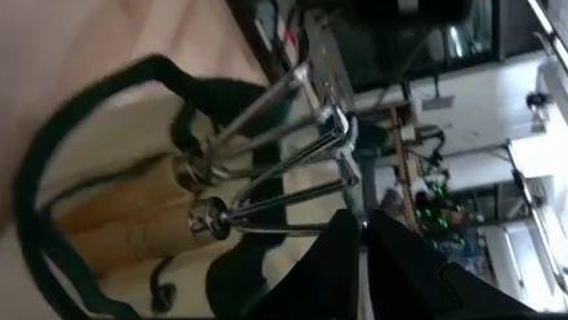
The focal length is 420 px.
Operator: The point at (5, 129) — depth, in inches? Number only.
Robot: 8.7
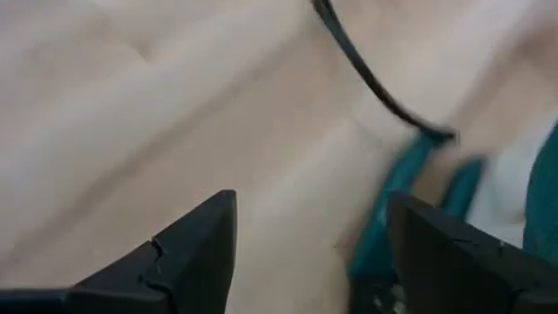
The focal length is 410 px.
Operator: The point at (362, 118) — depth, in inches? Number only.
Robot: 9.1
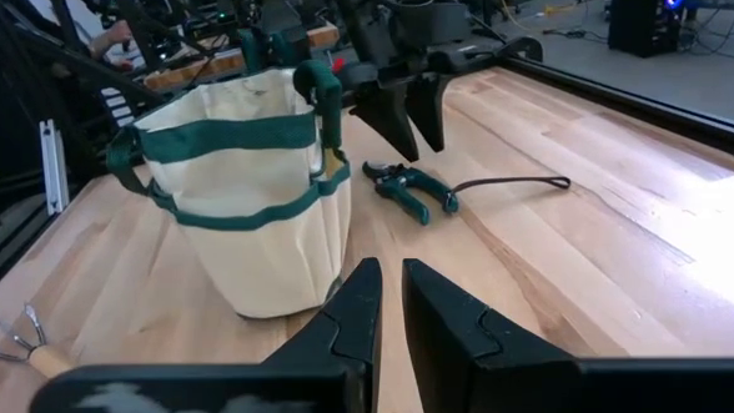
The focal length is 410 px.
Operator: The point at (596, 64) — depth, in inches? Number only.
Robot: 117.3
